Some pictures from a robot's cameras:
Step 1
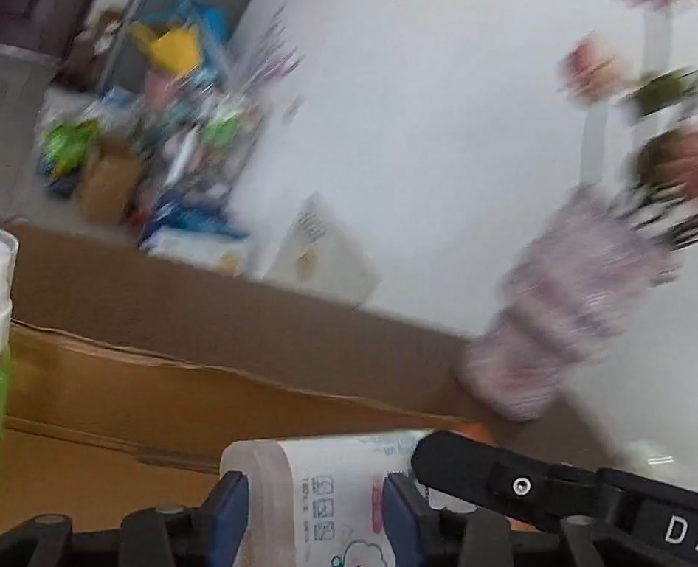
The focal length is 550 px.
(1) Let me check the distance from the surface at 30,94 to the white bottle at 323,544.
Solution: 360.8 cm
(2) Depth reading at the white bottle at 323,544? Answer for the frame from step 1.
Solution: 13.4 cm
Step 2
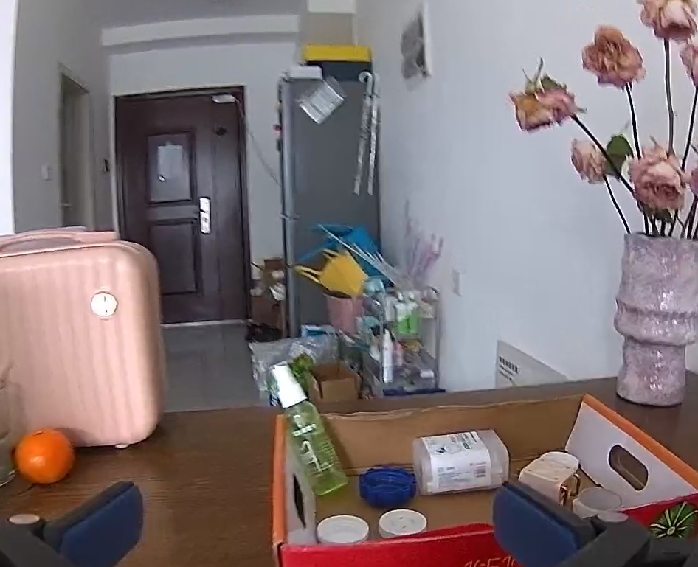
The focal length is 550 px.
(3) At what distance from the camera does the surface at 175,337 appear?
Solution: 438.9 cm
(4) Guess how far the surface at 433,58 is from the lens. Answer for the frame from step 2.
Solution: 220.7 cm
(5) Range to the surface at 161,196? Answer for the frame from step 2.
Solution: 466.2 cm
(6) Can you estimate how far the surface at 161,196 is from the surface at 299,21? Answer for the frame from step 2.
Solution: 193.7 cm
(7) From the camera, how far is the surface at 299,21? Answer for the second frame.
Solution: 423.6 cm
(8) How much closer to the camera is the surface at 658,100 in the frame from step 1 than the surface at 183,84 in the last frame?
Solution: 418.1 cm
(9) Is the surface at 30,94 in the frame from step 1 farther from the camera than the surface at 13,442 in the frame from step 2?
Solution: Yes
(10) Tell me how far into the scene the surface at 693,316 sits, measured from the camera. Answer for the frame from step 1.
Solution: 61.3 cm
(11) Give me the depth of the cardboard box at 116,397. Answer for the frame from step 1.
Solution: 25.0 cm
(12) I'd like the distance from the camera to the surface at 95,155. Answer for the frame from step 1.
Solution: 198.0 cm
